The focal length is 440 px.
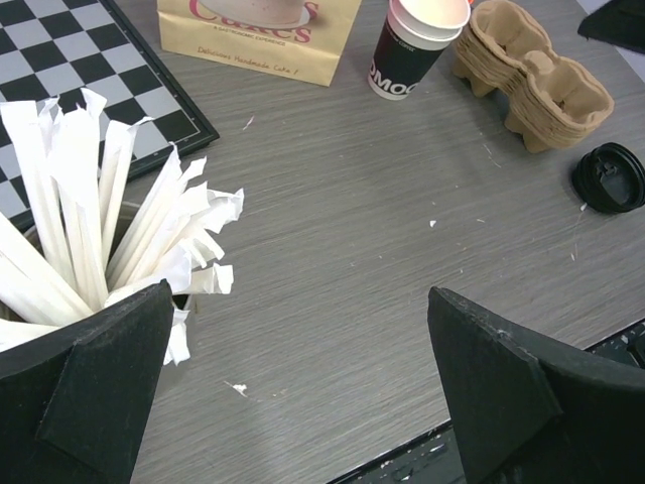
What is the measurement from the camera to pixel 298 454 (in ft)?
1.212

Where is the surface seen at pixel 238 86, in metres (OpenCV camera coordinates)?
(-0.102, -0.187, 0.521)

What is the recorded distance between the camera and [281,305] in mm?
421

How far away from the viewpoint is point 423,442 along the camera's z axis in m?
0.402

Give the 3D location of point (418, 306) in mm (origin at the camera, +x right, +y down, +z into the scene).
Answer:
(100, 67, 458)

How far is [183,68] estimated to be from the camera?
1.680 feet

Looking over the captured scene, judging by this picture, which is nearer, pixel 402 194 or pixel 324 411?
pixel 324 411

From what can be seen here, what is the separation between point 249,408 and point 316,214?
0.209 meters

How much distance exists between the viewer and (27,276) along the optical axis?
222mm

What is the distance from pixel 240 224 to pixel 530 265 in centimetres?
33.9

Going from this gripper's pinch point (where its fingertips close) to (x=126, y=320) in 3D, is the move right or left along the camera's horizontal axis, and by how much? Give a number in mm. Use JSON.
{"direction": "left", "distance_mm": 43}

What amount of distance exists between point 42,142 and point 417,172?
16.40 inches

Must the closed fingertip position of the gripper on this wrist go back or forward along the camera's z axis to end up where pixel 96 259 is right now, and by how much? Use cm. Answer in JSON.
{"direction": "forward", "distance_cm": 9.4}

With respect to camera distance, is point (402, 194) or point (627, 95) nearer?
point (402, 194)

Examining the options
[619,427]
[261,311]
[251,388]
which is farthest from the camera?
[261,311]

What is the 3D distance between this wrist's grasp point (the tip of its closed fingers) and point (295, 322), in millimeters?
275

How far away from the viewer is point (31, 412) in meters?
0.072

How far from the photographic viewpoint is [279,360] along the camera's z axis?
15.69 inches

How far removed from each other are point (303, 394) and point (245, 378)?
0.055m

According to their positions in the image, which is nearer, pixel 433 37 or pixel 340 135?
pixel 433 37

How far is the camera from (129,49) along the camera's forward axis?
0.478 metres

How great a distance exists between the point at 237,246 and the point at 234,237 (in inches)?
0.41

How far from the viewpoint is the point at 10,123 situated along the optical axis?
0.191 metres

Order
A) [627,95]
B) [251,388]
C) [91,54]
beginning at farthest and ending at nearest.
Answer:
[627,95] > [91,54] > [251,388]

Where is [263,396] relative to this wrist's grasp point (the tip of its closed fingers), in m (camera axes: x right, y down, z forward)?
(-0.044, 0.118, 0.233)

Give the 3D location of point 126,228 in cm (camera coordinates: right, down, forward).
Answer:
(-12.6, -0.9, 27.4)
